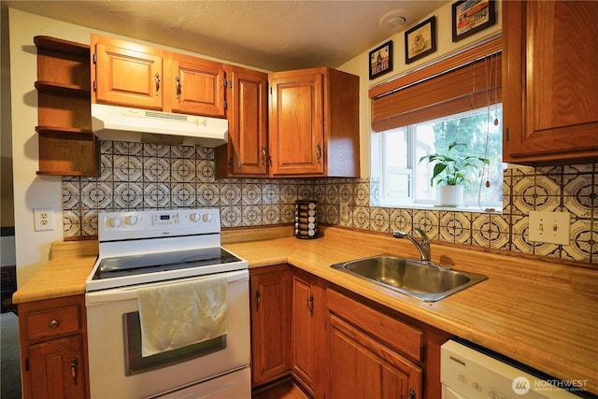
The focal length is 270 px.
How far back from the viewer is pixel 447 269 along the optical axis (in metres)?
1.33

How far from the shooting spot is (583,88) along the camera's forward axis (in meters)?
0.78

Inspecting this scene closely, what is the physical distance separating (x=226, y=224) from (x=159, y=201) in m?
0.49

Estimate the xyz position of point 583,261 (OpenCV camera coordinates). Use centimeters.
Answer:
(107, 23, 103)

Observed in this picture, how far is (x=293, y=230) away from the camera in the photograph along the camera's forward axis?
93.4 inches

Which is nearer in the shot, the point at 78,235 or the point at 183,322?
the point at 183,322

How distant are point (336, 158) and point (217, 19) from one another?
43.1 inches

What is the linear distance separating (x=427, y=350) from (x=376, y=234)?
0.97 m

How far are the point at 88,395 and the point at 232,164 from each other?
4.42 ft

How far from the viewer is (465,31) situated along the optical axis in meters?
1.36

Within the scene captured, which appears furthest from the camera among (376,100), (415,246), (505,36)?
(376,100)

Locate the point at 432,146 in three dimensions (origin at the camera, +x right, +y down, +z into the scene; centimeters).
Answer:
(87, -35, 179)

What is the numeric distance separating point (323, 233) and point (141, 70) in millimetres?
1658

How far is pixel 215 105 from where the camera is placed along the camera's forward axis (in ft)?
5.81

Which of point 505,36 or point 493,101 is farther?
point 493,101

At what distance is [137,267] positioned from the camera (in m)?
1.42

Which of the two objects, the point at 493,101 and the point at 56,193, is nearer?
the point at 493,101

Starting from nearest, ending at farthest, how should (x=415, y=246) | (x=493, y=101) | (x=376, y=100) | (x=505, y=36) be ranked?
1. (x=505, y=36)
2. (x=493, y=101)
3. (x=415, y=246)
4. (x=376, y=100)

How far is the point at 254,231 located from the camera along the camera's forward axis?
2.20 meters

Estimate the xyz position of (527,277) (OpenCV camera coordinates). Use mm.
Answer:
(943, 324, 1134)

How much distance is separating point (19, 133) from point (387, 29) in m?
2.21

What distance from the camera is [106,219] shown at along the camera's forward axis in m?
1.60

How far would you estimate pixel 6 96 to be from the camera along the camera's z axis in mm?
2154
